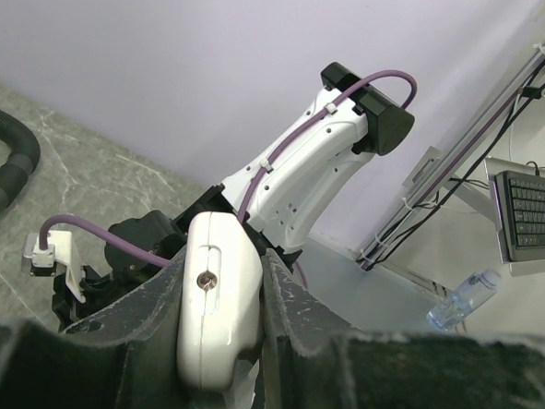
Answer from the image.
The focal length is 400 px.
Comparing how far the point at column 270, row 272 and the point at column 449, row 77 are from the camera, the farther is the point at column 449, row 77.
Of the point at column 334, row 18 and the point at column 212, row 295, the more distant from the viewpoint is the point at column 334, row 18.
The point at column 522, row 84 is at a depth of 711 millimetres.
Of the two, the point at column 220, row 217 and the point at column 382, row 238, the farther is the point at column 382, row 238.
